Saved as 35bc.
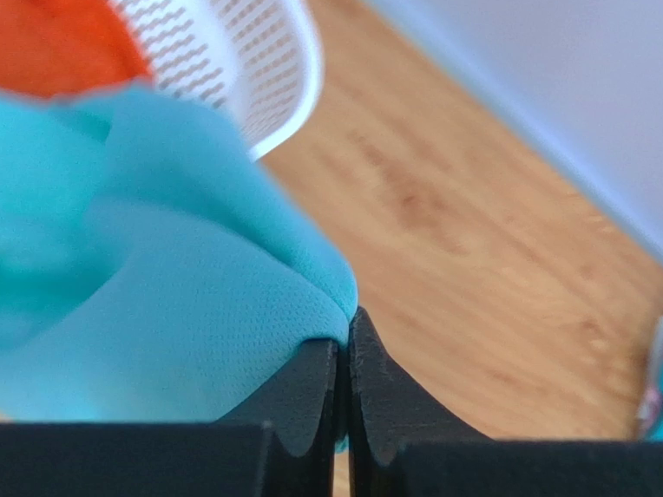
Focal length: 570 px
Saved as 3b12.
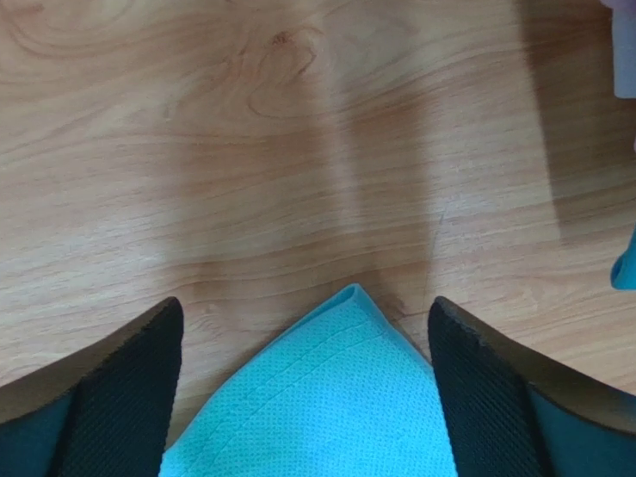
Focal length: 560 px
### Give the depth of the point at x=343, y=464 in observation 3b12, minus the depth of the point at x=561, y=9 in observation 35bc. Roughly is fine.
-33 centimeters

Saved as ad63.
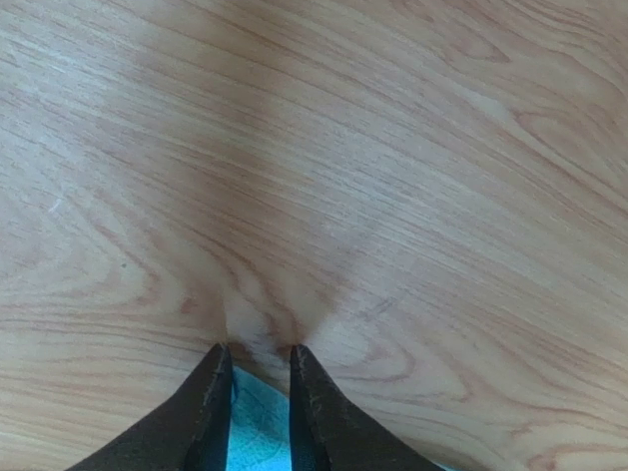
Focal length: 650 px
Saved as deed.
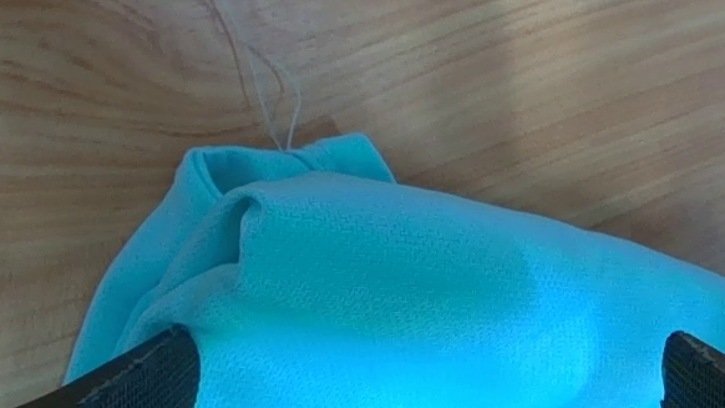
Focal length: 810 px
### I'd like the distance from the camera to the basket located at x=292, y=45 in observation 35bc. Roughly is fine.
41 centimeters

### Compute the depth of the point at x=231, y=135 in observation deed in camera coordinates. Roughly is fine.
17 centimeters

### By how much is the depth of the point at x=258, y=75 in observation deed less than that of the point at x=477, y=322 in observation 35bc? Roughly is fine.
42 centimeters

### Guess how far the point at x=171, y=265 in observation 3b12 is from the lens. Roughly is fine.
15 centimeters

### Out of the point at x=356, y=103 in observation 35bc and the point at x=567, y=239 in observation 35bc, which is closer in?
the point at x=356, y=103 in observation 35bc

